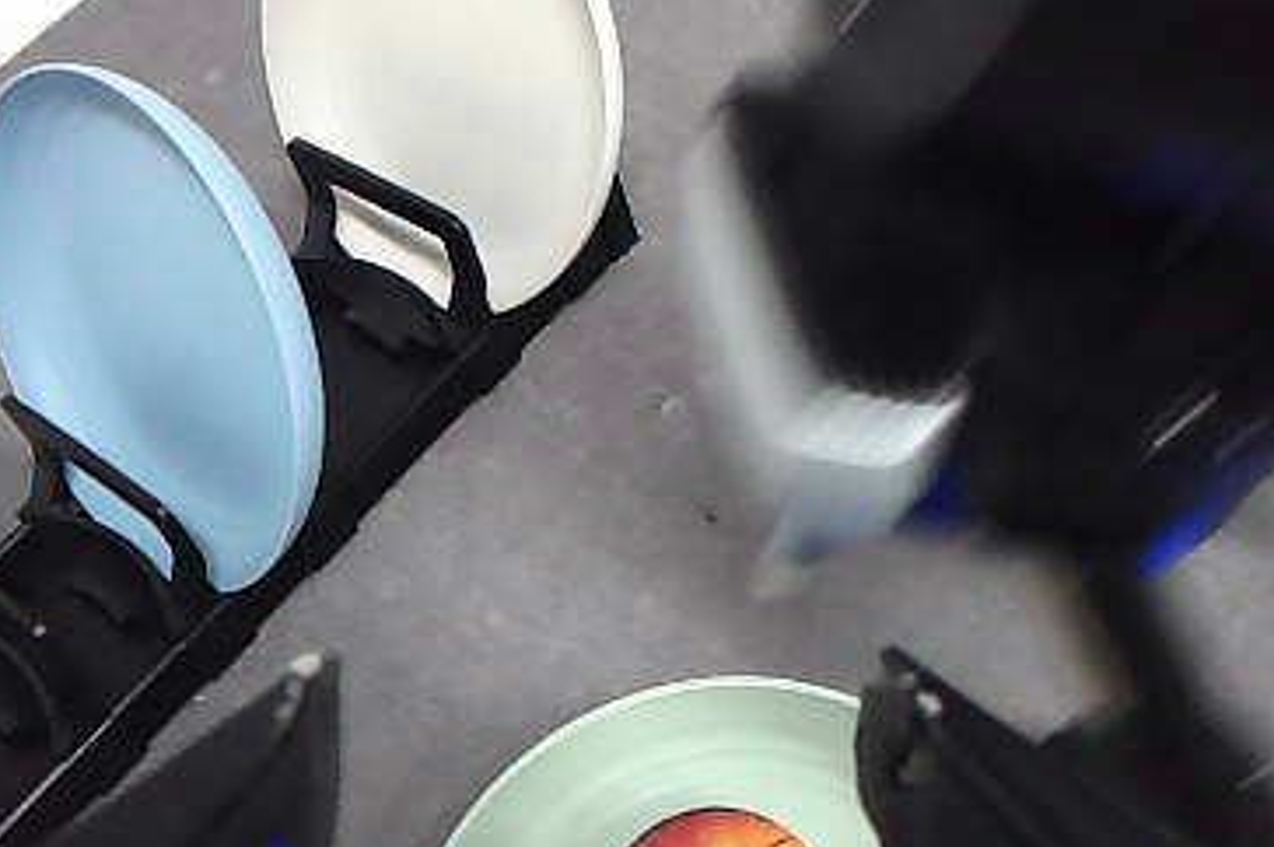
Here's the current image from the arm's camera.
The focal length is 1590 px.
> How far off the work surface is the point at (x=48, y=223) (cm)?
It's 10.8cm up.
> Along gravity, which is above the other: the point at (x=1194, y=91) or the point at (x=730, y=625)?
The point at (x=1194, y=91) is higher.
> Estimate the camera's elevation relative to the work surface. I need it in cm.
The camera is at 49.4cm.
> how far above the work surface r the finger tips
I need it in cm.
The tips are 37.6cm up.
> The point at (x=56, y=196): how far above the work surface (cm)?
It's 11.8cm up.
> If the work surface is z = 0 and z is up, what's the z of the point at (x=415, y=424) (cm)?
Its height is 1.6cm.
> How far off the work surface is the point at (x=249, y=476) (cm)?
It's 5.8cm up.
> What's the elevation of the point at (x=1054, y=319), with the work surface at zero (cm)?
It's 32.0cm up.
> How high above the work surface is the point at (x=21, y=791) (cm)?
It's 1.6cm up.
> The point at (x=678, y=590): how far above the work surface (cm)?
It's 0.0cm up.
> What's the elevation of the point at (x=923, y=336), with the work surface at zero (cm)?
Its height is 32.5cm.
